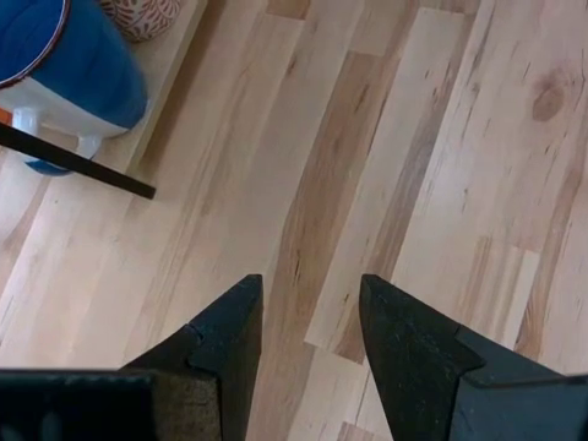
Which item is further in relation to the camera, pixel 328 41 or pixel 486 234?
pixel 328 41

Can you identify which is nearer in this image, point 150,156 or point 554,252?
point 554,252

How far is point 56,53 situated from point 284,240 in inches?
7.35

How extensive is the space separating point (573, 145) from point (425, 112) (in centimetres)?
10.3

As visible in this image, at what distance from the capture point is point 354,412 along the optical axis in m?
0.27

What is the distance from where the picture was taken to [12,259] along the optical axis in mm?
349

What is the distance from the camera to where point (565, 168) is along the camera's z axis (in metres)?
0.28

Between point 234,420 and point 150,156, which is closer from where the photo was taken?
point 234,420

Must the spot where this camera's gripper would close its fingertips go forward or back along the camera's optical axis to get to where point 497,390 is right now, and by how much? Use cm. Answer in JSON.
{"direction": "back", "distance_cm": 5.7}

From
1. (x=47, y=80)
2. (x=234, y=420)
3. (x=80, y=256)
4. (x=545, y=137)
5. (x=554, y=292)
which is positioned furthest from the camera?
(x=80, y=256)

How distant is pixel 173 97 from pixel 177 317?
7.52 inches

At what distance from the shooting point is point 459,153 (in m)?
0.29

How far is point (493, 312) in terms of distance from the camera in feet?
0.88

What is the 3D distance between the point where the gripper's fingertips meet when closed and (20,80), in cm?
19.1

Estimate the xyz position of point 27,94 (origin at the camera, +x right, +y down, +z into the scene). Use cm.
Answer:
(-14.2, -6.7, 20.5)

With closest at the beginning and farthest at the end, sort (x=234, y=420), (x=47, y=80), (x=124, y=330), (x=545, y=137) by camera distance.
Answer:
(x=234, y=420) → (x=47, y=80) → (x=545, y=137) → (x=124, y=330)

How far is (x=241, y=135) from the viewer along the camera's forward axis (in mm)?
330

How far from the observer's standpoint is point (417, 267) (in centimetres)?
28.4

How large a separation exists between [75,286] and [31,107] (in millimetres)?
172

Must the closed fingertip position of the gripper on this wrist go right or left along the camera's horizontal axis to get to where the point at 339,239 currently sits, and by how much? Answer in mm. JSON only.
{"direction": "right", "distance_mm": 27}

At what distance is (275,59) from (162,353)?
1.042 ft

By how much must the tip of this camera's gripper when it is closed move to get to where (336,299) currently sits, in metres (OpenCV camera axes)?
(0.024, 0.038, 0.180)

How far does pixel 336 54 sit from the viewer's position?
329 millimetres

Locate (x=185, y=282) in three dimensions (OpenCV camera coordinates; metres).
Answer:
(-0.087, 0.050, 0.314)

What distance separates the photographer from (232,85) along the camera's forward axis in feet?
1.12

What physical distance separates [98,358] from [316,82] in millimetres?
287

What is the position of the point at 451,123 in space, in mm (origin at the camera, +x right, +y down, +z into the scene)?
(117, -73, 300)
